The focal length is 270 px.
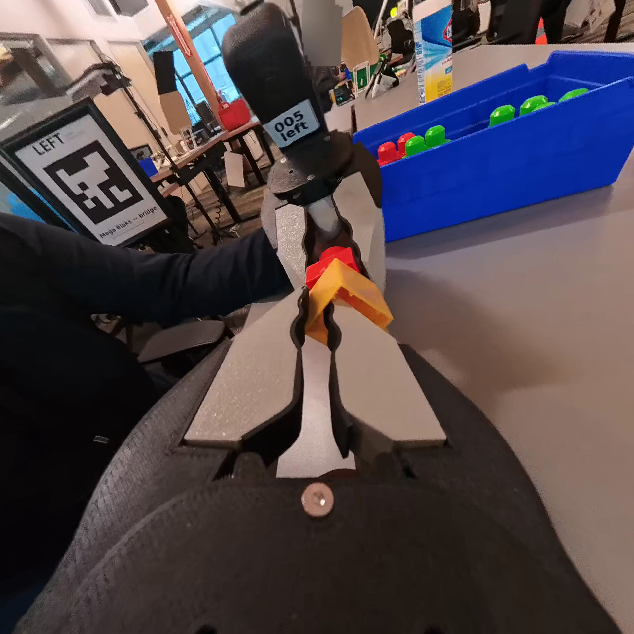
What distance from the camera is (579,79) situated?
323 mm

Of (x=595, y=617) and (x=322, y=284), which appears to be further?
(x=322, y=284)

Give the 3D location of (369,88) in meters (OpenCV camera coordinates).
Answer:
(0.258, -1.120, 1.302)

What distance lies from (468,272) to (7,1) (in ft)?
18.451

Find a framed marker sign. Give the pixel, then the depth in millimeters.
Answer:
[82,175], 675 millimeters

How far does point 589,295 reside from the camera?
0.214 meters

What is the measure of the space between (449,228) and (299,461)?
0.321 m

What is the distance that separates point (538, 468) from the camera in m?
0.153

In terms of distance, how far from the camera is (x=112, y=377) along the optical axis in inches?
14.61

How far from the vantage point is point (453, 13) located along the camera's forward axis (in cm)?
419.2

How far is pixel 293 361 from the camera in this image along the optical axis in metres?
0.087

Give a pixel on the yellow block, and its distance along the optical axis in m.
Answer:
[350, 291], 0.120 m

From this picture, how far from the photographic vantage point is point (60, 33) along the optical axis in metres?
3.394

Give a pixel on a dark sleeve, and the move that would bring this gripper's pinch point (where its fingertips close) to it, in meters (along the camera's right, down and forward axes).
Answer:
(137, 271), offset (-0.267, -0.054, 0.244)

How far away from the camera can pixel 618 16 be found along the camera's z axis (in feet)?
8.369

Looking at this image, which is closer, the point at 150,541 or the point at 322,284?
the point at 150,541

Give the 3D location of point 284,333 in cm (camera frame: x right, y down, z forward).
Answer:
(-1.2, 0.6, 9.9)

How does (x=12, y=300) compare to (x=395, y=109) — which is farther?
(x=395, y=109)

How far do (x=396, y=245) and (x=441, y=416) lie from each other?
32.2 centimetres

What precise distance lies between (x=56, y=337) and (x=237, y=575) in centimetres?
42.4
